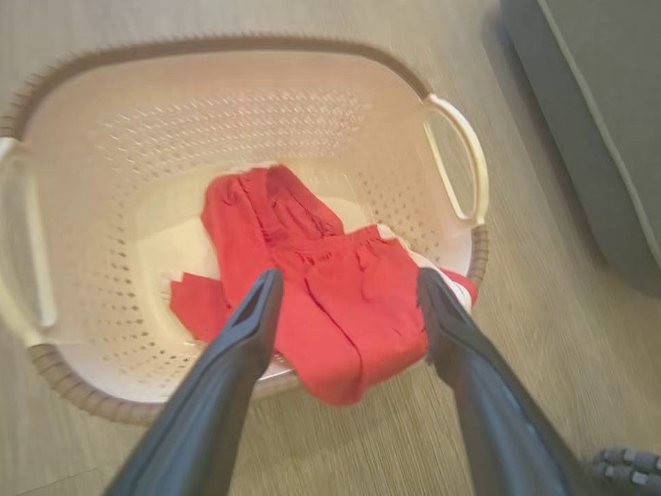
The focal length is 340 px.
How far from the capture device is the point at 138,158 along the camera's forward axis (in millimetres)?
298

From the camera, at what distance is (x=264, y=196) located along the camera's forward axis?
343mm

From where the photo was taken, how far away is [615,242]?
0.409 m

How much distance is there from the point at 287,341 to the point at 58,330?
0.408ft

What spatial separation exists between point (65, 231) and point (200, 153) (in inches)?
5.24

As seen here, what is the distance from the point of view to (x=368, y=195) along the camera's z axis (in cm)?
38.9

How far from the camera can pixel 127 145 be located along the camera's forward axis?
0.278 meters

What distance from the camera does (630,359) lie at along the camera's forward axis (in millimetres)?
456

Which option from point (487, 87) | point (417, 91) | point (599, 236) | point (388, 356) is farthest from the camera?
point (487, 87)

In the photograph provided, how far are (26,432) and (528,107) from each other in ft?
2.427

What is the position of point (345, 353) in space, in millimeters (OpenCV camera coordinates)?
(9, 63, 204)

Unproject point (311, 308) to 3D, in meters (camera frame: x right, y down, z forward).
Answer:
(-0.014, 0.043, 0.247)

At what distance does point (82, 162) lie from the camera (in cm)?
25.2

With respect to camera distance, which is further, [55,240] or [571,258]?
[571,258]

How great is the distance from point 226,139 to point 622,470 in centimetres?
52.1

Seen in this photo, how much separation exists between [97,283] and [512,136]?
556mm

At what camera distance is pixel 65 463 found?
29.3cm

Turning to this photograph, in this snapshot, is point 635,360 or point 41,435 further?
point 635,360

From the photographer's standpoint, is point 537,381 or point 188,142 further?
point 537,381

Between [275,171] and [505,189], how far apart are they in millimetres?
334

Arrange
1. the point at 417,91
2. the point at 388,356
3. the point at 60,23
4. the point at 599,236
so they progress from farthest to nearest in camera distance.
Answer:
the point at 599,236
the point at 60,23
the point at 417,91
the point at 388,356

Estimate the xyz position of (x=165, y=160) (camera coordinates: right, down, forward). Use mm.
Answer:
(-150, -80, 318)

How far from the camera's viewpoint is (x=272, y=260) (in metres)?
0.340
